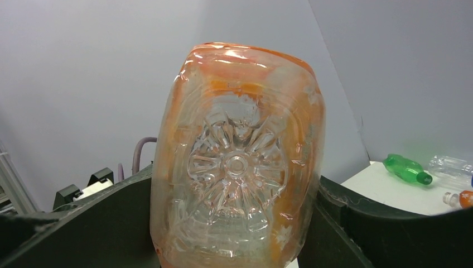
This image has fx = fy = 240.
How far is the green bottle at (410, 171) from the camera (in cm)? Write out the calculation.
Physical size ≈ 14.3 cm
Opposite edges: (385, 159), (431, 182)
Size in pixels = √((431 - 385)² + (182 - 159)²) = 51 px
Depth = focal length · physical size / size in pixels = 240 · 14.3 / 51 = 67.3 cm
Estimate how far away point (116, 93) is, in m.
0.677
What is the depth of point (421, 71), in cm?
61.0
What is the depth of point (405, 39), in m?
0.610
